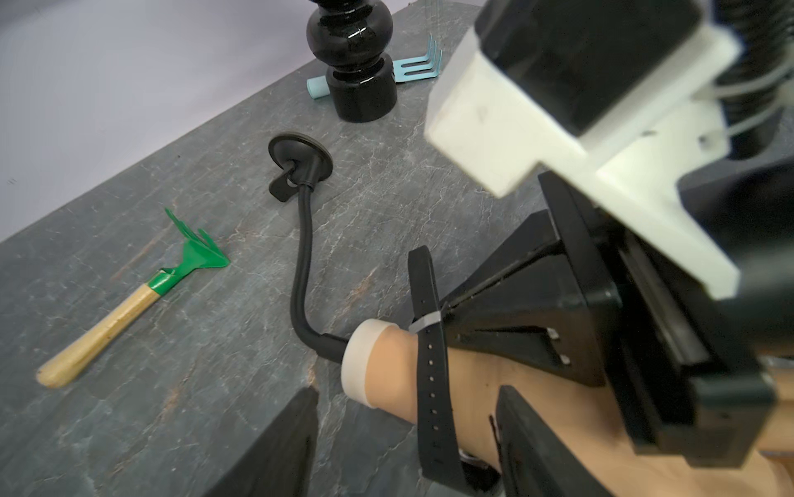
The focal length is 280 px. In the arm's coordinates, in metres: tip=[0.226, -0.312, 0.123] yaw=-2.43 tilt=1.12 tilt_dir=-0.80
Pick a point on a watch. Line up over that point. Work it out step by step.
Watch: at (432, 379)
Where the gripper would land: (411, 417)
Error right in the image ~ 0.010 m
Error up in the image ~ 0.014 m
Image right, in the arm's axes = (cos(yaw), sin(yaw)) = (cos(-2.43), sin(-2.43)) = (-0.757, -0.653)
Image up, in the arm's axes = (-sin(yaw), cos(yaw)) = (0.653, -0.757)
Move = error right * image right + error up * image up = 0.010 * (-0.757, -0.653) + 0.014 * (0.653, -0.757) = (0.002, -0.017) m
Target = tip + move = (0.226, -0.312) + (0.002, -0.017) = (0.228, -0.329) m
Length of the move = sqrt(0.002**2 + (-0.017)**2) = 0.017 m
Lined up before the move (within 0.02 m)? 0.017 < 0.02, so yes
